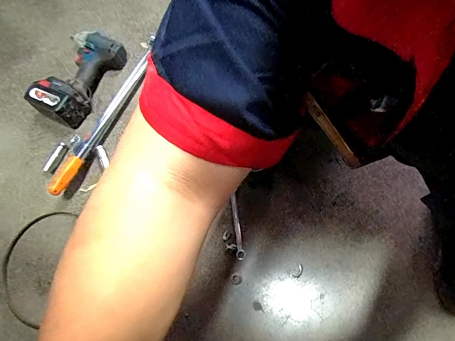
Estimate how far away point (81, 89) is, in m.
0.783
